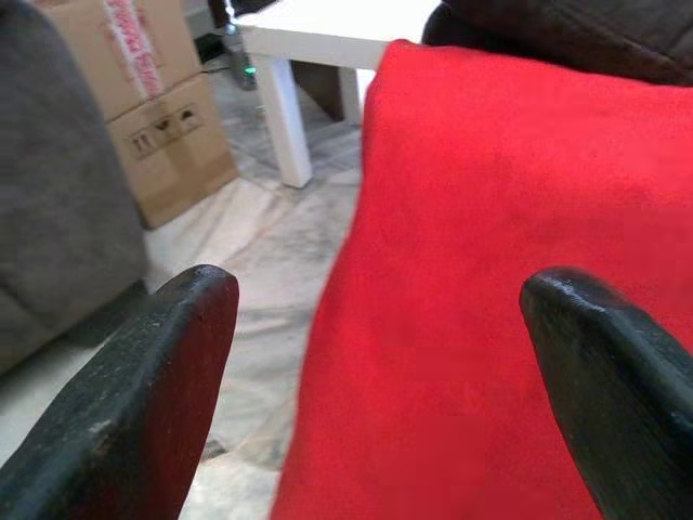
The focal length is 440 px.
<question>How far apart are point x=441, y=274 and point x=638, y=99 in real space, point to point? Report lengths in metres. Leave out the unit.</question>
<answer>0.136</answer>
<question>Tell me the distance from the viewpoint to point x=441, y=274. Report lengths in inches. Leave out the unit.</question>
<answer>10.6</answer>
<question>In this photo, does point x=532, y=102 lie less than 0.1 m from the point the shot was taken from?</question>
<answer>nope</answer>
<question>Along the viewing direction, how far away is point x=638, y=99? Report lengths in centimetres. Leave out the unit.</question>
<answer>22.0</answer>
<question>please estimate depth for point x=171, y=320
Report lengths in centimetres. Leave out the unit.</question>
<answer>7.1</answer>
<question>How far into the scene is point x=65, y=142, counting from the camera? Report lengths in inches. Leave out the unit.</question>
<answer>21.4</answer>
